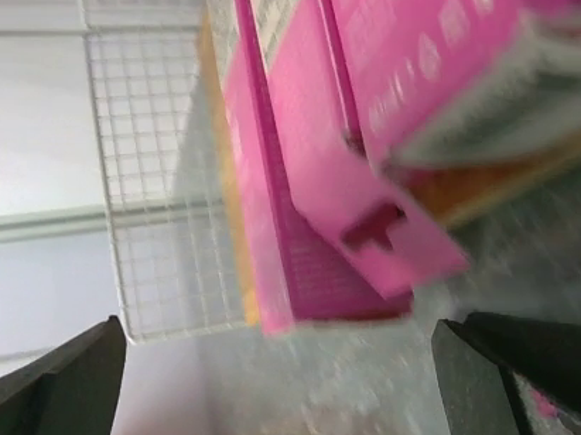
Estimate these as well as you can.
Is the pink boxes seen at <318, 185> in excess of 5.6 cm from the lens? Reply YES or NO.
YES.
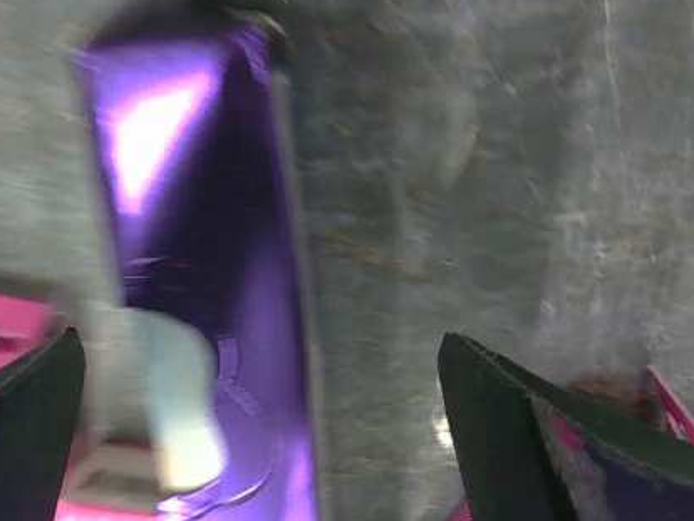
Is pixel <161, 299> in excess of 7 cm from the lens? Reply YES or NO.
YES.
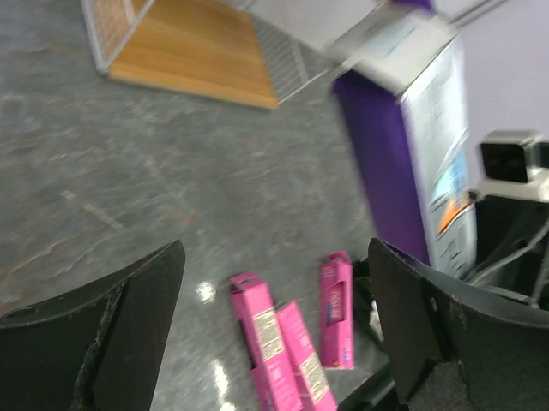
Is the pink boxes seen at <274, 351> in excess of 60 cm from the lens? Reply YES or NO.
NO.
